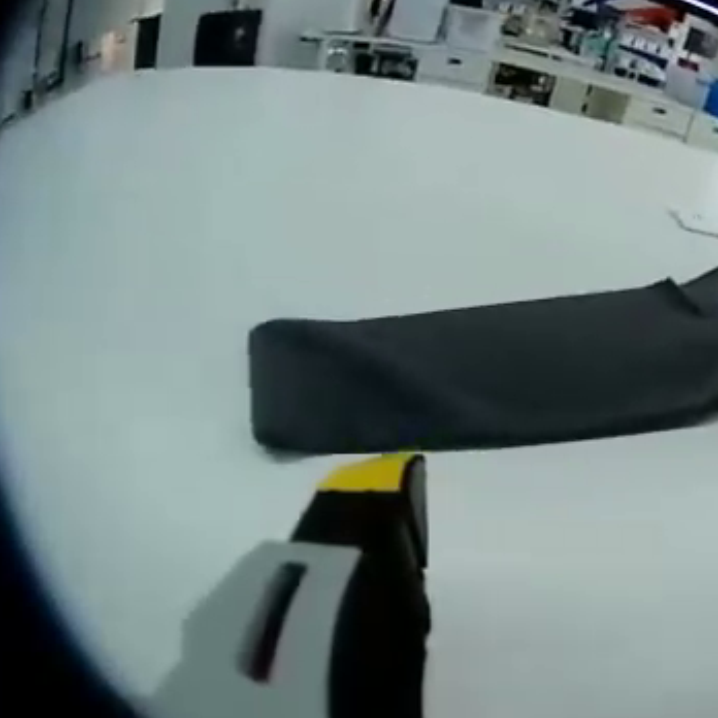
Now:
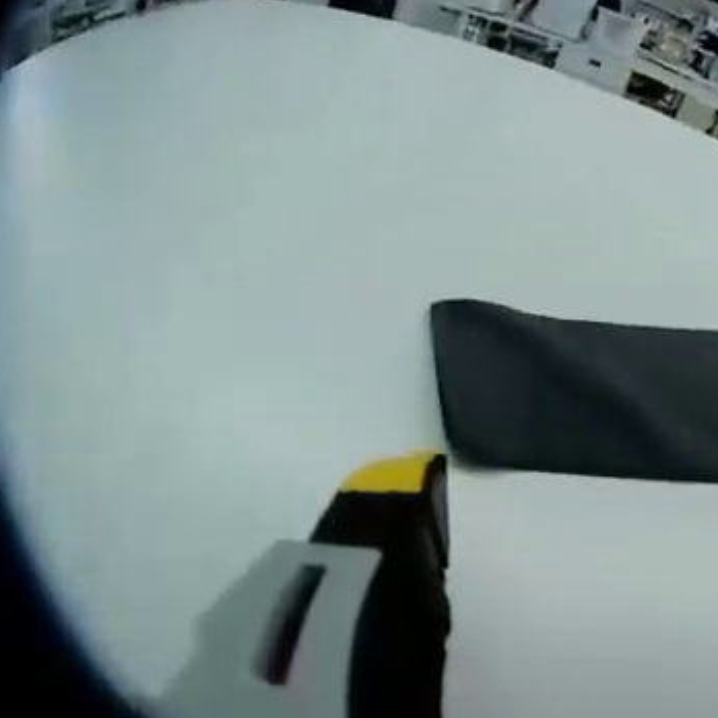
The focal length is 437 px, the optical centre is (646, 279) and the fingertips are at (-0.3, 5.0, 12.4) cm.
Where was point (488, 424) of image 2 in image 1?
[293, 424]
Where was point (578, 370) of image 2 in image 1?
[375, 364]
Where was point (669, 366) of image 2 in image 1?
[465, 343]
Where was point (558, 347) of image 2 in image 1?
[358, 347]
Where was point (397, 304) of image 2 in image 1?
[222, 333]
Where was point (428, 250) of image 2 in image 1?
[261, 276]
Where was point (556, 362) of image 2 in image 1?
[356, 360]
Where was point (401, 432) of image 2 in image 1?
[230, 442]
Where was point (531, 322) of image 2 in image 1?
[332, 329]
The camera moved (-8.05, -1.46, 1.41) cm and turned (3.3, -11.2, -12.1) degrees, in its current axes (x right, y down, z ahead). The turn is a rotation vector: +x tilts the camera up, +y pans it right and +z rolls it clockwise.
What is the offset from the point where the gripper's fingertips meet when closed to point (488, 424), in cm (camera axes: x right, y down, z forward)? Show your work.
Match in image 1: (293, 424)
Lens distortion: too large to triangulate
Depth ≈ 16.6 cm
Right of the camera ≈ -6.6 cm
Down from the camera ≈ 6.0 cm
From the fingertips = (right, down, depth) − fingertips = (-6.6, 6.0, 16.6) − (-0.3, 5.0, 12.4) = (-6.3, 1.0, 4.2) cm
If I closed now, would that point be between the fingertips? no
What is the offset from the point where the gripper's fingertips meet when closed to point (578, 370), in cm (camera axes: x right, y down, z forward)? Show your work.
Match in image 1: (375, 364)
Lens distortion: too large to triangulate
Depth ≈ 20.9 cm
Right of the camera = (x − centre x) × depth ÷ focal length = (578 − 646) × 20.9 ÷ 437 = -3.3 cm
Down from the camera = (y − centre y) × depth ÷ focal length = (370 − 279) × 20.9 ÷ 437 = 4.4 cm
From the fingertips = (right, down, depth) − fingertips = (-3.3, 4.4, 20.9) − (-0.3, 5.0, 12.4) = (-3.0, -0.6, 8.5) cm
If I closed now, would that point be between the fingertips? no
